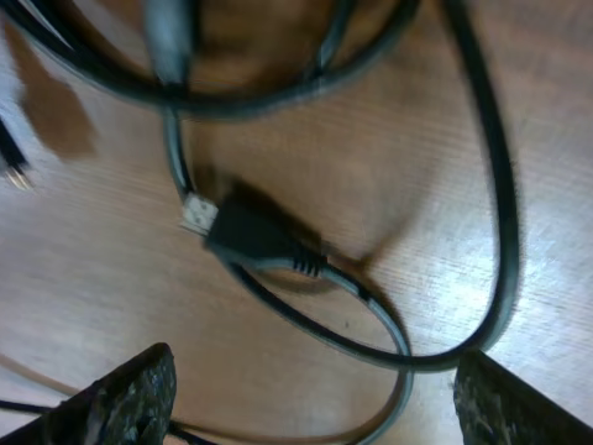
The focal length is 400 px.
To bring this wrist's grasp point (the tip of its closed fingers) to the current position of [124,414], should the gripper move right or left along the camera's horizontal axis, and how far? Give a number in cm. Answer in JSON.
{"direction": "left", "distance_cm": 3.5}

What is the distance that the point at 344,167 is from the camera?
136 millimetres

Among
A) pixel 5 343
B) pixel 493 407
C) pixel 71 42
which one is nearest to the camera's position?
pixel 493 407

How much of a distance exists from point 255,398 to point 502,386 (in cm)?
16.4

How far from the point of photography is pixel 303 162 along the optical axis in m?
0.14

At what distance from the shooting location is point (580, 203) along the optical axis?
0.13 m

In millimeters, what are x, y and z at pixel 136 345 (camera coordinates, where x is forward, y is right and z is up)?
(204, -80, -61)

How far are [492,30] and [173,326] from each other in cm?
17.4

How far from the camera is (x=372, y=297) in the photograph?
160mm

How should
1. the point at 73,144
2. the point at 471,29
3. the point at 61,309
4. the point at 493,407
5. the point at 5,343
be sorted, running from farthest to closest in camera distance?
the point at 5,343 > the point at 61,309 > the point at 73,144 > the point at 471,29 > the point at 493,407

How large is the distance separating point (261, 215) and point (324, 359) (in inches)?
3.26

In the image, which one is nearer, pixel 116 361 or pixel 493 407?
pixel 493 407

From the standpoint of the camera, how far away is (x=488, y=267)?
146 millimetres

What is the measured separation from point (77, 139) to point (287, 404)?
159 millimetres

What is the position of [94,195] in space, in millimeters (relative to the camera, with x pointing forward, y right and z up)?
(160, -79, 10)

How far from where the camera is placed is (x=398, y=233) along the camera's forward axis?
0.477 feet

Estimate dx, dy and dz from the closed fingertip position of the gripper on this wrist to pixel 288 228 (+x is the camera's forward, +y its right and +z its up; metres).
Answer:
(0.056, -0.008, 0.033)

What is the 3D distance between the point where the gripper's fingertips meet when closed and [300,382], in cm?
11.3

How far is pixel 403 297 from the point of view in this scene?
0.16m

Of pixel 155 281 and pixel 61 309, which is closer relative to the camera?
pixel 155 281

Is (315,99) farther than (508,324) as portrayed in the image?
No

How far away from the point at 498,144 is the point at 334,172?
5.2 centimetres

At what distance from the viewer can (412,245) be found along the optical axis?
0.15m

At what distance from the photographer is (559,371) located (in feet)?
0.55

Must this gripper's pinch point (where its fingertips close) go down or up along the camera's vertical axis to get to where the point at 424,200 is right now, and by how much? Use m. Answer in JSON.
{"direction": "up", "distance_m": 0.042}

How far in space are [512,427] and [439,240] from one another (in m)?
0.08

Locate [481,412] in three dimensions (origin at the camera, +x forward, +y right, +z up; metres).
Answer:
(0.079, 0.038, -0.039)
